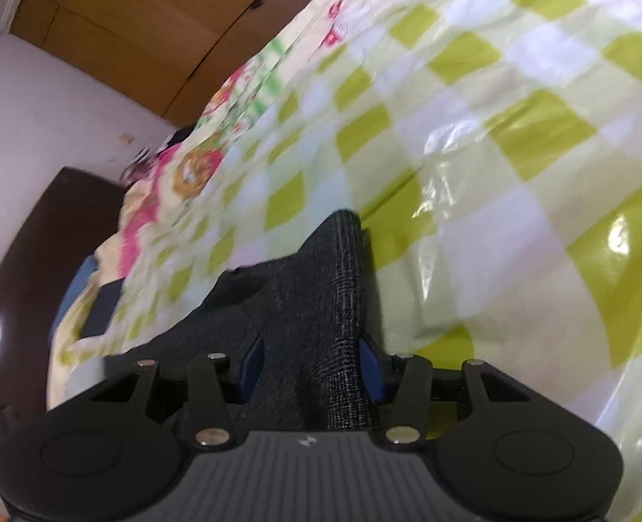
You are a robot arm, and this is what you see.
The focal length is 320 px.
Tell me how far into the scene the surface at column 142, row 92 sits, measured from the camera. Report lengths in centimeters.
Close to 195.8 centimeters.

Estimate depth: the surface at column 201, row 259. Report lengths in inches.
It's roughly 15.7 inches from the lens.

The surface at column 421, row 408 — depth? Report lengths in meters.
It's roughly 0.066 meters from the lens.

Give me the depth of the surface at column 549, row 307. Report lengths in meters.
Roughly 0.090 meters.

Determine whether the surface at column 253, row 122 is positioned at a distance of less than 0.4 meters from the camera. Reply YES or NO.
NO

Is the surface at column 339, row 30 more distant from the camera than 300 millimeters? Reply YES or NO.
YES

